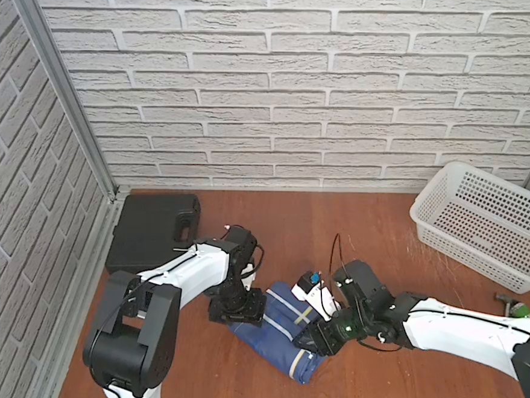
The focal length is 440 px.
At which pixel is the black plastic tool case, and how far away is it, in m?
(149, 226), 1.071 m
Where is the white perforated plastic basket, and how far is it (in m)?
(516, 238), 1.120 m
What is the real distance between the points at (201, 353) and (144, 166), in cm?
56.9
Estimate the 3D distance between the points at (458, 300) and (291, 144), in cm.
57.0
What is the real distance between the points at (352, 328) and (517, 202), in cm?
63.9
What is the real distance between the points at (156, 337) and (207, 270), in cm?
16.1
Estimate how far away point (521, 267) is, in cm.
106.8
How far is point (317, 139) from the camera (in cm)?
114.5
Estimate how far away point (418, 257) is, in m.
1.09
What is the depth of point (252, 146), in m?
1.16
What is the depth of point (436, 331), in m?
0.60
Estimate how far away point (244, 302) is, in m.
0.86
